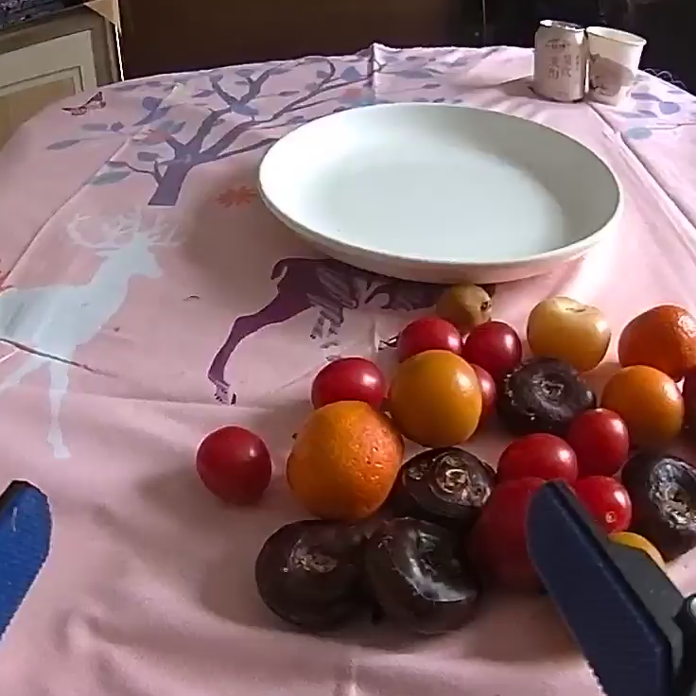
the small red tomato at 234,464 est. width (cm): 3.1
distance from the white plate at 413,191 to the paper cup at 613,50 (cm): 37.0
